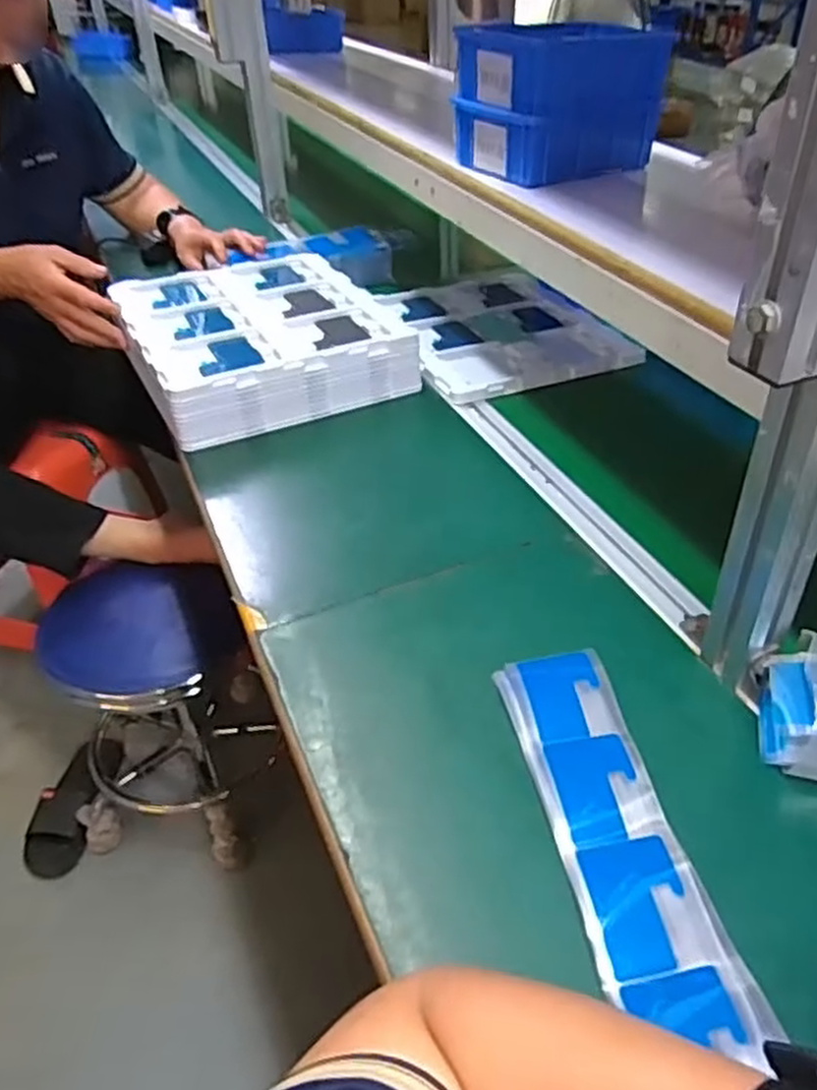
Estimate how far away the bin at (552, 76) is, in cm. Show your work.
Edges: (455, 69), (668, 69)
True size ≈ 21.0 cm
Apparent size = 668 - 455 = 213 px
Focal length ≈ 760 px
Distance = focal length * true size / apparent size = 760 * 21.0 / 213 = 74.9 cm
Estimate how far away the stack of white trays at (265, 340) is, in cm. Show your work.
Edges: (150, 397), (413, 328)
True size ≈ 32.9 cm
Apparent size = sqrt((413 - 150)^2 + (397 - 328)^2) = 272 px
Distance = focal length * true size / apparent size = 760 * 32.9 / 272 = 91.9 cm
